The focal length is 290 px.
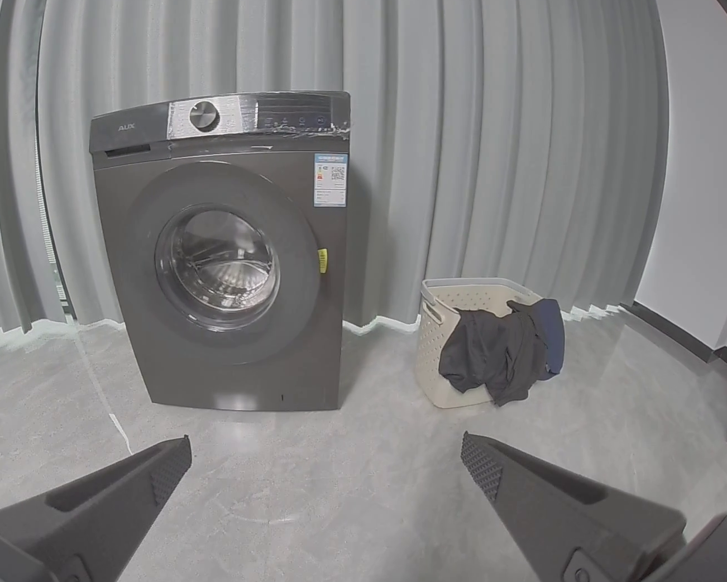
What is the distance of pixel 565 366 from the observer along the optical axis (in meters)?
1.157

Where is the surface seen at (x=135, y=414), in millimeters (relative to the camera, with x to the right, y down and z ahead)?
(-705, 397, 698)

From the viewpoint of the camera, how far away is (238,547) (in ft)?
1.450

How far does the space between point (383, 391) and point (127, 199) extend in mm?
943

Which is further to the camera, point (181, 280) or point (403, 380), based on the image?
point (403, 380)

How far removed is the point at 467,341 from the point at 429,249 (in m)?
0.687

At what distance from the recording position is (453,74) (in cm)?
103.8

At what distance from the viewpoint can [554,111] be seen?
120.4 cm

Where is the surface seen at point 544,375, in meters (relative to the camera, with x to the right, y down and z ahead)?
(0.590, 0.264, 0.853)

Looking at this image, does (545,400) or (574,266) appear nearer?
(545,400)

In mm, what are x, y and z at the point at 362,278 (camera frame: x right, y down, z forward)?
(-3, -54, 1247)

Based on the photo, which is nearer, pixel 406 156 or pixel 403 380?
pixel 403 380

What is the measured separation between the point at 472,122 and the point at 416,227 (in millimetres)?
502

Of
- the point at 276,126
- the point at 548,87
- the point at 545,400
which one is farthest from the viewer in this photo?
the point at 548,87

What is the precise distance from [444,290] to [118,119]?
105.3 cm

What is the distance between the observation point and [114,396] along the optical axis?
0.740 metres

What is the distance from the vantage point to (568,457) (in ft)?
2.339

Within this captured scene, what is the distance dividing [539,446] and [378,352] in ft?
2.219

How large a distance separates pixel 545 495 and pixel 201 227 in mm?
753

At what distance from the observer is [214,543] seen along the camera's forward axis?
0.435 m

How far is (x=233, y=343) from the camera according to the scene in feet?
2.226

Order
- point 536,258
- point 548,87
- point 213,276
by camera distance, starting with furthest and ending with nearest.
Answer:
1. point 536,258
2. point 548,87
3. point 213,276

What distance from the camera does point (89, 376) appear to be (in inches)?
31.12
